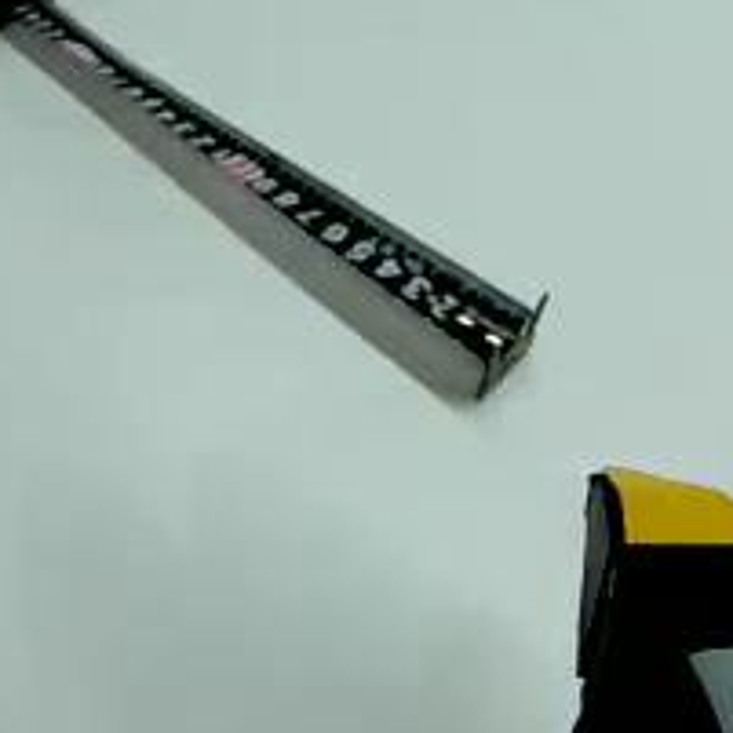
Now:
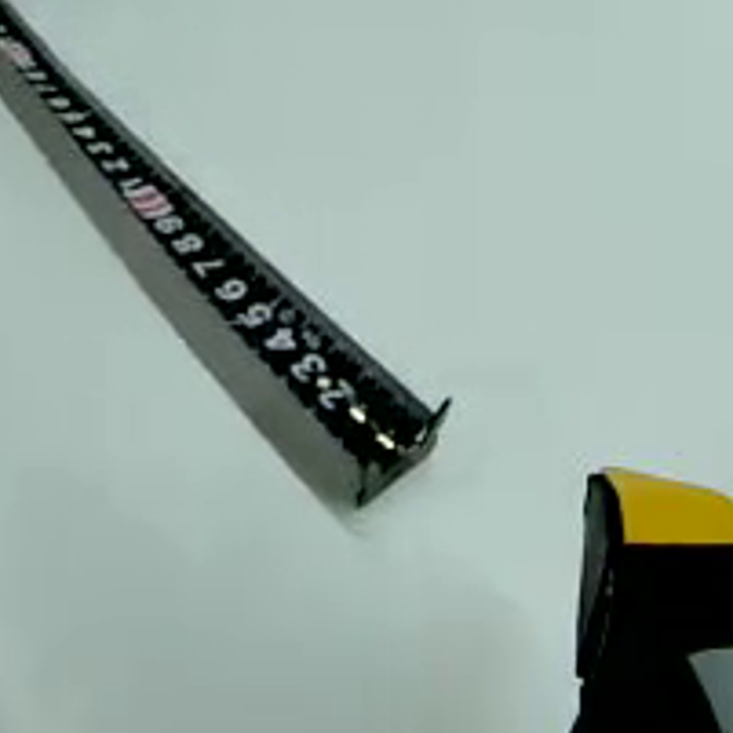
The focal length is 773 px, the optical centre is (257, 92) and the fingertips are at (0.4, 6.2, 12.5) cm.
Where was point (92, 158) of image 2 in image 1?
[181, 137]
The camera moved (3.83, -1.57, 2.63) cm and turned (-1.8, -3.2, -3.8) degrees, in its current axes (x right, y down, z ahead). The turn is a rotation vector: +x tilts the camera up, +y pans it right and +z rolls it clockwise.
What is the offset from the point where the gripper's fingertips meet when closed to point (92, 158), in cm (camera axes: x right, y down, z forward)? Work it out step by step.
Match in image 1: (181, 137)
Lens distortion: small
Without the rotation = (181, 137) rotated by (1.8, 3.2, 3.8) degrees = (222, 109)
Shift in x = 222 − 92 = 130 px
Pixels from centre = 222 − 257 = -35 px
Depth = (focal length × move right − pixels from centre × move ahead) ÷ shift = (773 × 3.83 − (-35) × 2.63) ÷ 130 = (2960.59 − (-92.05)) ÷ 130 = 3052.64 ÷ 130 = 23.5 cm
Right of the camera = (x − centre x) × depth ÷ focal length = (92 − 257) × 23.5 ÷ 773 = -5.0 cm
Down from the camera = (y − centre y) × depth ÷ focal length = (158 − 92) × 23.5 ÷ 773 = 2.0 cm
From the fingertips = (right, down, depth) − fingertips = (-5.0, 2.0, 23.5) − (0.4, 6.2, 12.5) = (-5.4, -4.2, 11.0) cm
Would the fingertips close on that exact spot? no
